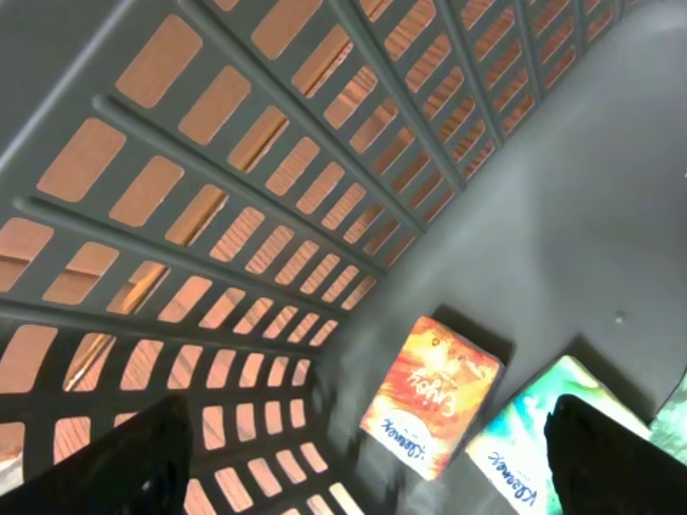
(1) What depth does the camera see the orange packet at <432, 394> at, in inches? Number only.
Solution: 9.8
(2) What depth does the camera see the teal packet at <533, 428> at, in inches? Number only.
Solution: 8.9
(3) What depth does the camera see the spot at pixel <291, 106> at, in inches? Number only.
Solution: 6.6
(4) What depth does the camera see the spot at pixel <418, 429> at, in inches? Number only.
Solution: 9.8
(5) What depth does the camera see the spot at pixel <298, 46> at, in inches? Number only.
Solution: 6.1
